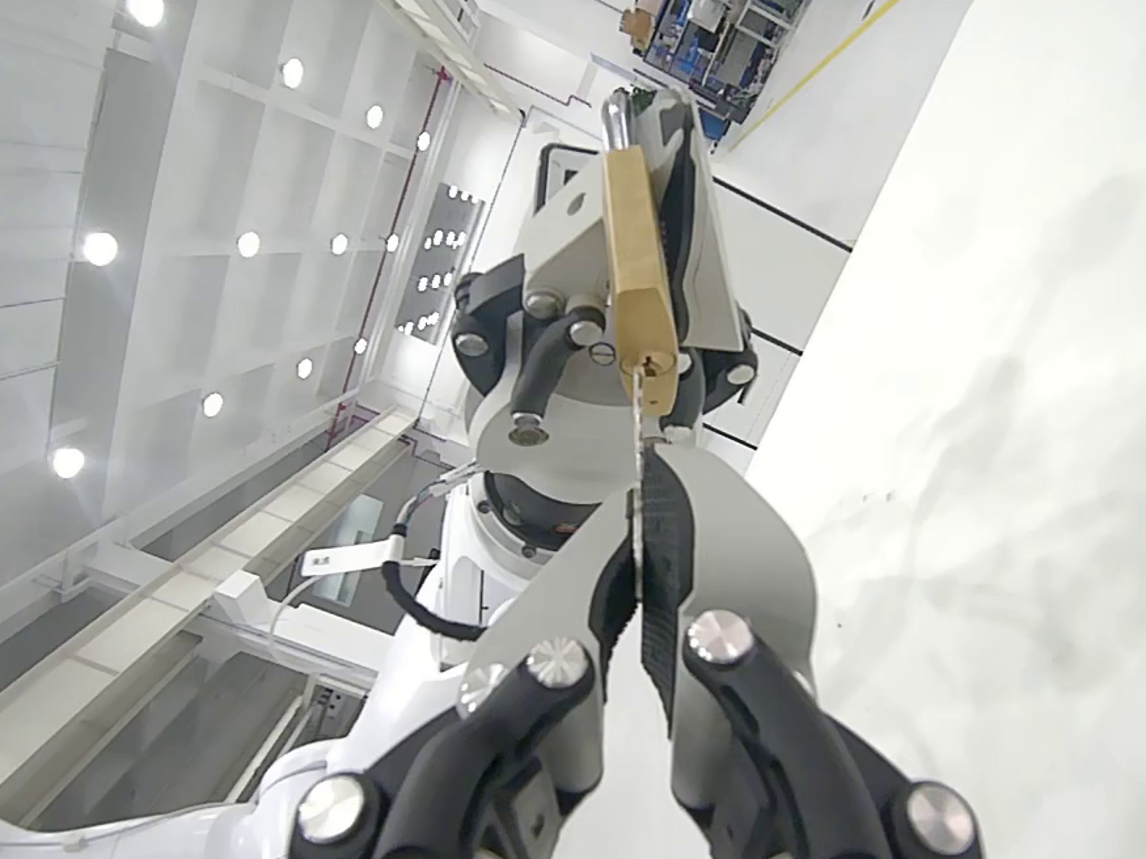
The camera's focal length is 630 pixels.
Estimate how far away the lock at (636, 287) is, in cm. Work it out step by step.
Actual size ≈ 5.3 cm
Opposite edges: (613, 145), (658, 416)
Apparent size = √((658 - 613)² + (416 - 145)²) = 275 px
Depth = focal length × actual size / apparent size = 630 × 5.3 / 275 = 12.1 cm
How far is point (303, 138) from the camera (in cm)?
486.2
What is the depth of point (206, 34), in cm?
376.1
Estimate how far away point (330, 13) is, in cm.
467.2
